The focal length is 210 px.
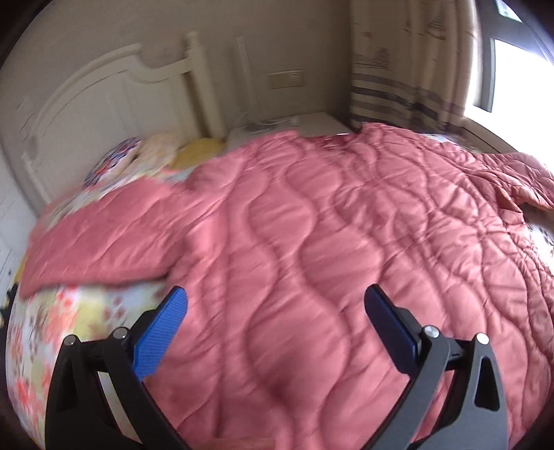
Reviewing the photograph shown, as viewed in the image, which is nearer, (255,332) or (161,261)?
(255,332)

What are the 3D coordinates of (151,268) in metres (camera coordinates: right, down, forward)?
(-0.138, 0.045, 0.205)

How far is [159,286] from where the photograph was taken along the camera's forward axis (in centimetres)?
21.5

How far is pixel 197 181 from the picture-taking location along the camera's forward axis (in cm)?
29.7

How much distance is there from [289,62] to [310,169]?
2.784 ft

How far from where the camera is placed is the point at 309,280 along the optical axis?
17.1 centimetres

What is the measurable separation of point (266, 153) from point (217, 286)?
0.23 m

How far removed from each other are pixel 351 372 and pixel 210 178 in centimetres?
28.6

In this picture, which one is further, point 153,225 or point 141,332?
point 153,225

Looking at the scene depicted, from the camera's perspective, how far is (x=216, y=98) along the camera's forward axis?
0.84 meters

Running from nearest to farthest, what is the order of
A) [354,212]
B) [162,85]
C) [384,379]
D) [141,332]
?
[141,332]
[384,379]
[354,212]
[162,85]

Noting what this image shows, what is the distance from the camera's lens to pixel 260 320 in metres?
0.15

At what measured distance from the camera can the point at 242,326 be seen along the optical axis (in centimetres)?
15.2

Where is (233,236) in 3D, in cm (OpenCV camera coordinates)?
(-4.3, 0.9, 21.5)

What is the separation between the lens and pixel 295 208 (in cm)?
23.2

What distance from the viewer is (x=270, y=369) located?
4.95 inches

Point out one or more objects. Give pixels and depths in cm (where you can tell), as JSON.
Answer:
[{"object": "white headboard", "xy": [103, 96]}, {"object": "bed", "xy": [52, 329]}, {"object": "pink quilted coat", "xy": [312, 235], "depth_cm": 20.2}]

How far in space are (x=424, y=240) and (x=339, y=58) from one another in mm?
1046
